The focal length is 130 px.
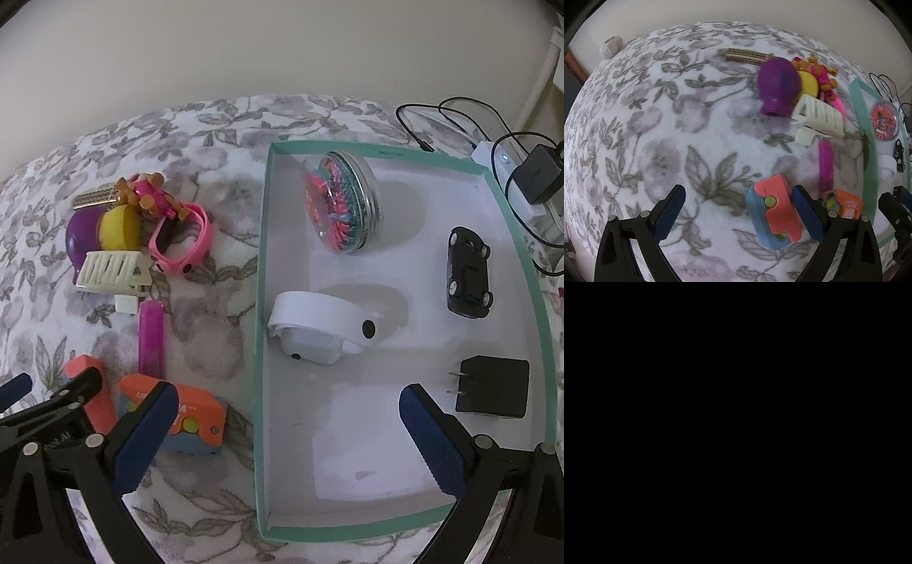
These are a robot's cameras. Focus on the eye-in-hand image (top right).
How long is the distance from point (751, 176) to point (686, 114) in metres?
0.105

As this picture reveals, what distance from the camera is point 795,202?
3.99 inches

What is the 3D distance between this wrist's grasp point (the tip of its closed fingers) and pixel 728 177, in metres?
0.010

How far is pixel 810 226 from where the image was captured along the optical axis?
2.80 inches

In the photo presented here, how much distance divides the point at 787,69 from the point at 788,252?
19.2cm

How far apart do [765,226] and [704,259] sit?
7.9cm

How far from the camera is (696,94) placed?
0.160 m

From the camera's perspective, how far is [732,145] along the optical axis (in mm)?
140

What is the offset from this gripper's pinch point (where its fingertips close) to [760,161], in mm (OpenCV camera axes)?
(24, -22, 5)

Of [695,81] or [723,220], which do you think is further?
[695,81]

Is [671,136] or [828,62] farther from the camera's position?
[828,62]

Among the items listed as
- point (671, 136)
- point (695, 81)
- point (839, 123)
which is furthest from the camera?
point (695, 81)

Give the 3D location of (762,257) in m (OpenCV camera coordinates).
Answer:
(0.026, 0.115, 0.105)

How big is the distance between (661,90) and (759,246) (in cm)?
24.0

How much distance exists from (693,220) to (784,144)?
0.127 m

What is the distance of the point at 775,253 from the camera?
0.106 m

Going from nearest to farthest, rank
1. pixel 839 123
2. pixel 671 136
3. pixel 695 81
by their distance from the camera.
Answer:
pixel 839 123
pixel 671 136
pixel 695 81

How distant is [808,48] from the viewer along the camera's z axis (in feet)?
0.664

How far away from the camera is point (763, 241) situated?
9.9 cm

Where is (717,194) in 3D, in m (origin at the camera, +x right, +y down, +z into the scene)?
(-0.020, 0.045, 0.126)

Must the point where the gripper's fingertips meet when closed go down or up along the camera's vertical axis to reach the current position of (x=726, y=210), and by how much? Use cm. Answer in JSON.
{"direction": "down", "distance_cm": 2.6}

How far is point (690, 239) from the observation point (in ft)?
0.364

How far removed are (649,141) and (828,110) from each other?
203 mm

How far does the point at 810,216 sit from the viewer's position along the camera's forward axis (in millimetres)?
75

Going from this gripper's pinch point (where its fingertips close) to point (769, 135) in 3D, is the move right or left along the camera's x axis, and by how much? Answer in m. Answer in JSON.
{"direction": "right", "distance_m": 0.035}

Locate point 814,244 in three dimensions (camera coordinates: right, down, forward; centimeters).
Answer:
(9.0, 11.1, 10.6)

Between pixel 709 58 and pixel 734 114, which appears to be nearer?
pixel 734 114
